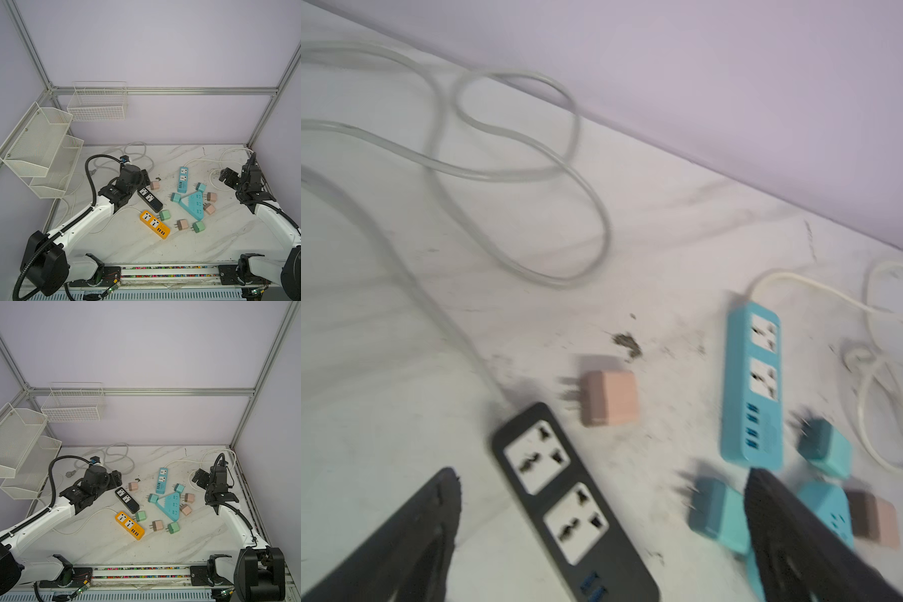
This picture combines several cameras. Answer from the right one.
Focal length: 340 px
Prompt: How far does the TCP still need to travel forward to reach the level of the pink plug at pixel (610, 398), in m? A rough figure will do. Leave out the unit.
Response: 0.15

